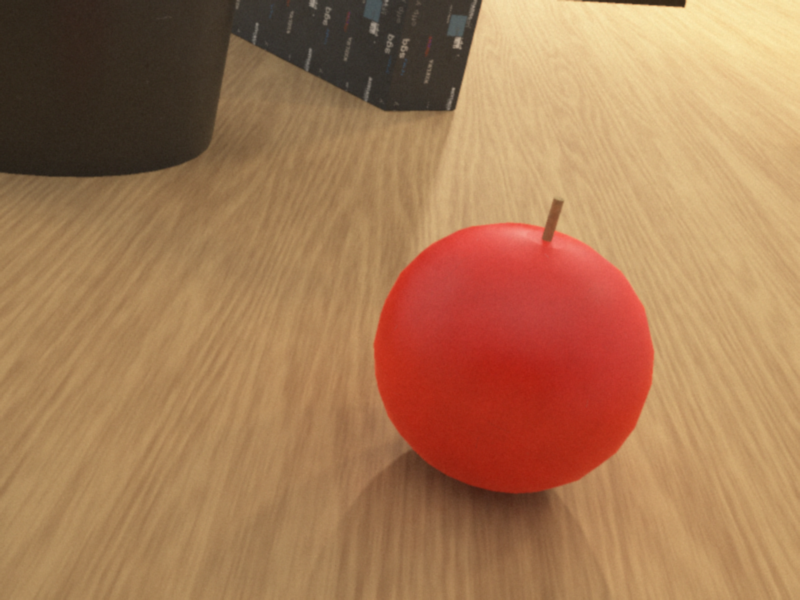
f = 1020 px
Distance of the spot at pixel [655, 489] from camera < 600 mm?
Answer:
yes
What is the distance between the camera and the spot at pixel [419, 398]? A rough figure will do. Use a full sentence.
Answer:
The z-distance from the camera to the spot at pixel [419, 398] is 225 mm.
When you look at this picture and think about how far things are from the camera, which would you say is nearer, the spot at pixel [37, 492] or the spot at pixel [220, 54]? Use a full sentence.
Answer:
Of the spot at pixel [37, 492] and the spot at pixel [220, 54], the one in front from the camera's view is the spot at pixel [37, 492].
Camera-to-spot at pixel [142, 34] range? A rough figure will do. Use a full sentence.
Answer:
The estimated depth of the spot at pixel [142, 34] from the camera is 362 mm.
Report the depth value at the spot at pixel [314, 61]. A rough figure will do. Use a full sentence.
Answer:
The estimated depth of the spot at pixel [314, 61] from the camera is 595 mm.
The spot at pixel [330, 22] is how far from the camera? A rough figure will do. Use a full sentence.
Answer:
From where the picture was taken, the spot at pixel [330, 22] is about 580 mm away.
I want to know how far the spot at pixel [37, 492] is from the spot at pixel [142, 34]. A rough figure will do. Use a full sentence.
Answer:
distance from the spot at pixel [37, 492] to the spot at pixel [142, 34] is roughly 202 mm
